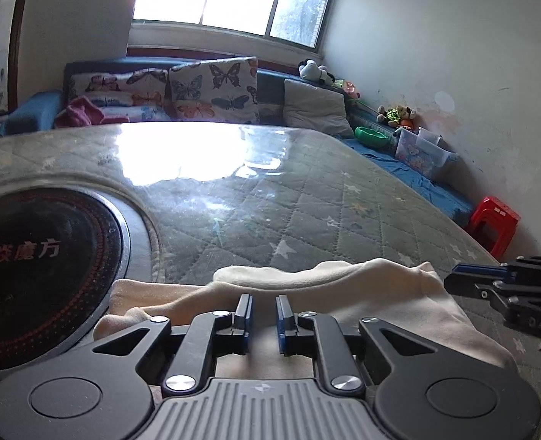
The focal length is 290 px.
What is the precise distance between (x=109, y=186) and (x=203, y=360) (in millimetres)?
281

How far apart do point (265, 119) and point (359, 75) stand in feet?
3.950

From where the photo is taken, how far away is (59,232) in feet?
0.684

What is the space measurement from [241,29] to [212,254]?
9.482 feet

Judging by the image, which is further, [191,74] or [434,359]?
[191,74]

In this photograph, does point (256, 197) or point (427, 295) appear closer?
point (427, 295)

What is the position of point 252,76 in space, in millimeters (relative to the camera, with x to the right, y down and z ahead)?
(-122, -994, 1793)

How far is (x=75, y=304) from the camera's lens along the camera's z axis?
0.158 metres

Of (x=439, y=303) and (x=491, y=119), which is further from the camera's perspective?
(x=491, y=119)

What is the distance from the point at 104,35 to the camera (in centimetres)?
130.9

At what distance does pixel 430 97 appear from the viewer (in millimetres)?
1880

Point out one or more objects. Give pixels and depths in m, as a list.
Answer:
- plastic bin (423, 151): 1.786 m
- quilted grey table (301, 201): 0.351 m
- cream garment (339, 285): 0.190 m
- red stool (492, 224): 1.365 m
- round black cooktop (25, 269): 0.163 m

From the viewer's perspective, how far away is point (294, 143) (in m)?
0.559

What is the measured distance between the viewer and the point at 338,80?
239.1 centimetres

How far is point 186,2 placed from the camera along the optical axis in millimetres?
1958

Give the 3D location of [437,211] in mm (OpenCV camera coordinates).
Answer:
(305, -18, 456)

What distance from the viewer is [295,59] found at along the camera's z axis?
2.710 meters

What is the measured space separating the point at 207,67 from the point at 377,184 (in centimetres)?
157.7
